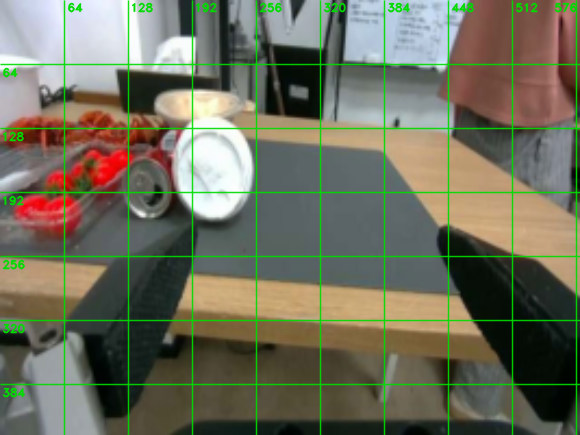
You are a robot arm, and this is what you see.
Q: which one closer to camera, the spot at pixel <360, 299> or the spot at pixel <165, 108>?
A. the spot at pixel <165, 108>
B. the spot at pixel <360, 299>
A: B. the spot at pixel <360, 299>
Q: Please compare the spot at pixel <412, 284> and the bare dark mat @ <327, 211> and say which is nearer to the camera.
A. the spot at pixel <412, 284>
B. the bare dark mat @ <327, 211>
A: A. the spot at pixel <412, 284>
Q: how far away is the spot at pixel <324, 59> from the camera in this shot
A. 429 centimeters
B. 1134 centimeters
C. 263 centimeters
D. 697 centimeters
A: C. 263 centimeters
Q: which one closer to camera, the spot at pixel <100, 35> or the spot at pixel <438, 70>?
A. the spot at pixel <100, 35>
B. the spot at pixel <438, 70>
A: A. the spot at pixel <100, 35>
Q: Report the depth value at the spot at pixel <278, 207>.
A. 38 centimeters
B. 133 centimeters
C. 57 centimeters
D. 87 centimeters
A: A. 38 centimeters
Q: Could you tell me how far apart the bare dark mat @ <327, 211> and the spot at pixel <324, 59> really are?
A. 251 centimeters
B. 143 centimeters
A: A. 251 centimeters
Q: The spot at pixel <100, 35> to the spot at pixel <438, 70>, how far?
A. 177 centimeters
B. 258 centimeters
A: B. 258 centimeters
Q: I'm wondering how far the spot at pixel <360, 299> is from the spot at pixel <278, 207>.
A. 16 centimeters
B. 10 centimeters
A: A. 16 centimeters
